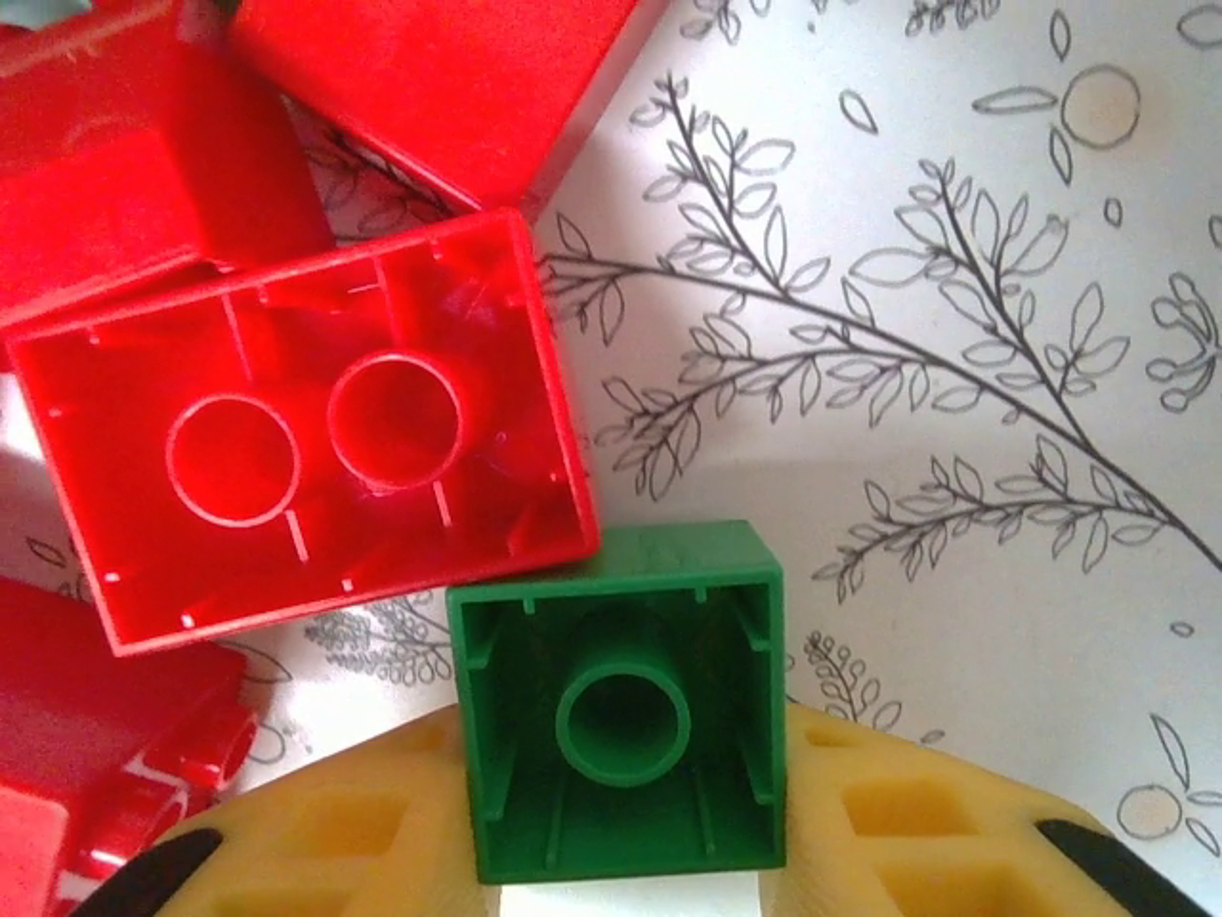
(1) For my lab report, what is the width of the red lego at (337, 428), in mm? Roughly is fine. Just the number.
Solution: 30
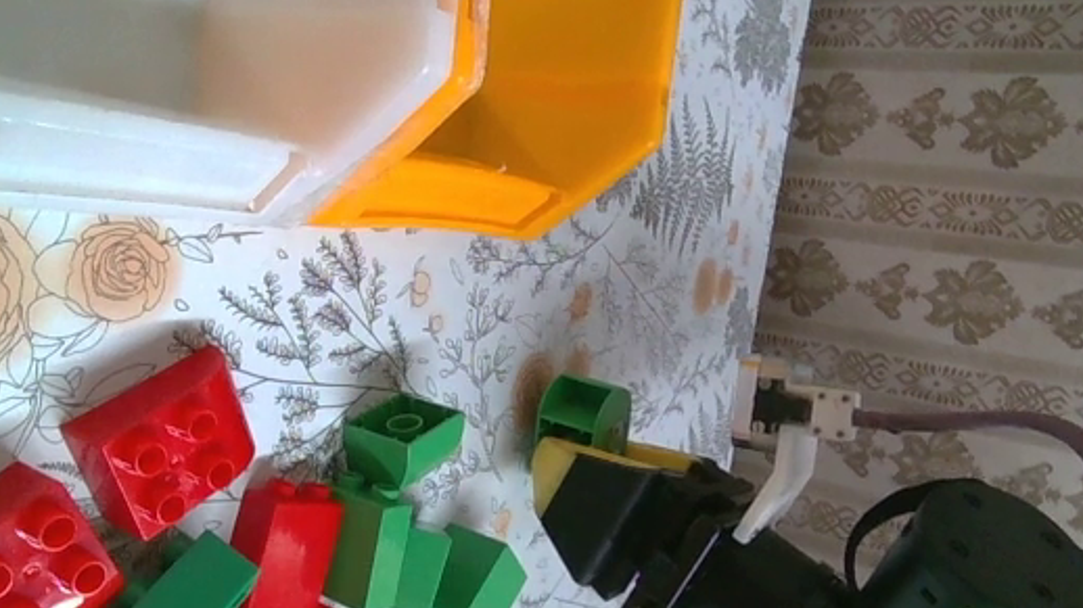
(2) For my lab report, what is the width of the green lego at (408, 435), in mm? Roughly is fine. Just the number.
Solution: 43
